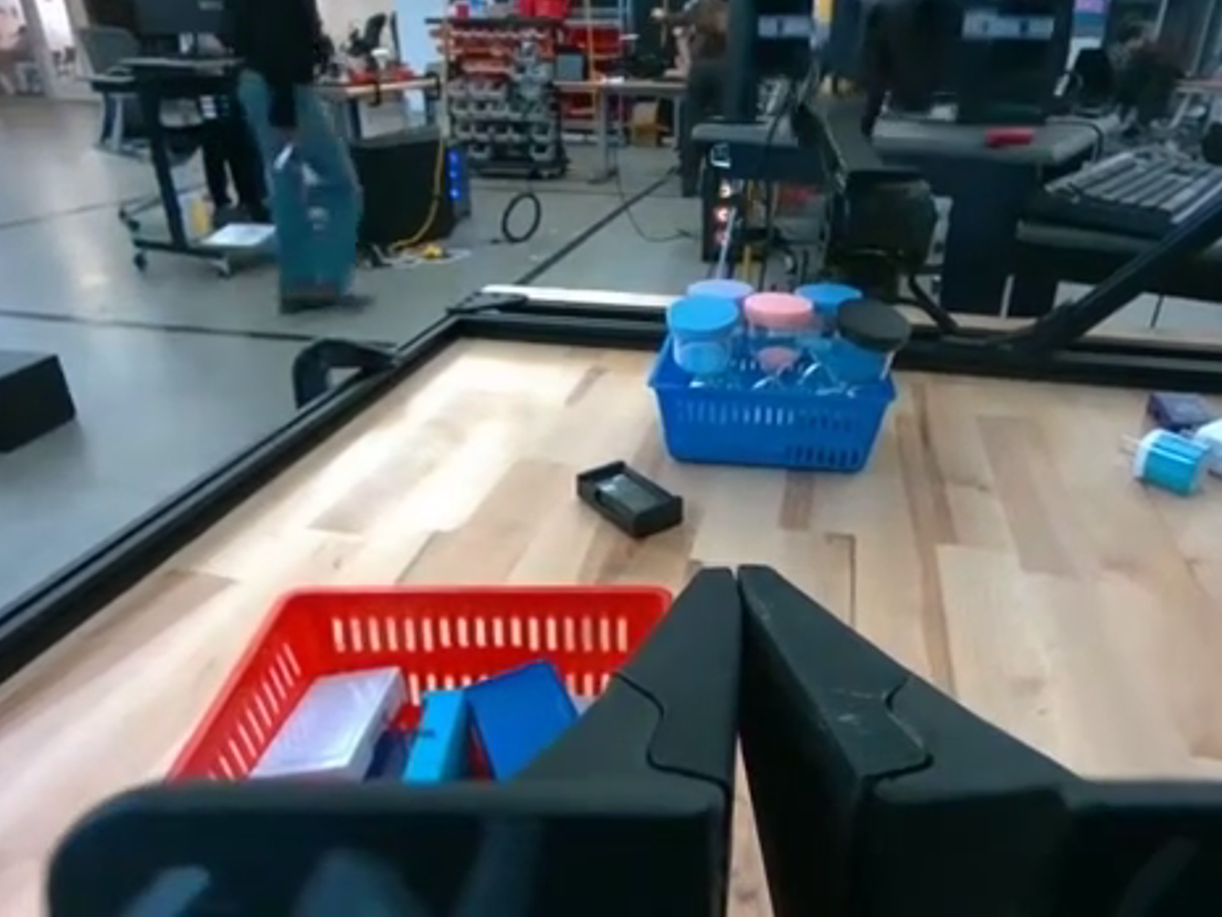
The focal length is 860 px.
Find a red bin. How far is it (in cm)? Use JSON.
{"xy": [441, 681], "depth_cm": 33.8}
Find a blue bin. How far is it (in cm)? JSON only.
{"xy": [770, 401], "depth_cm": 52.7}
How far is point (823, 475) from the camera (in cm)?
54.4
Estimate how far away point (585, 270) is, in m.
3.938
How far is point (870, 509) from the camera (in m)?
0.506
